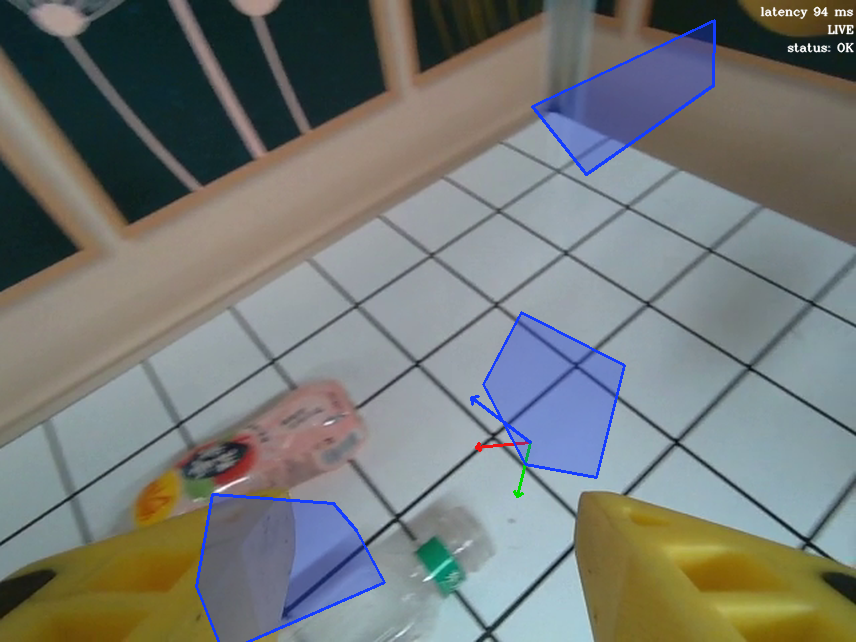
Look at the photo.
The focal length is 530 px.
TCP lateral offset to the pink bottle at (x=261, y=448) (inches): left 4.8
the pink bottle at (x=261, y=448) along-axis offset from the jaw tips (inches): 9.3
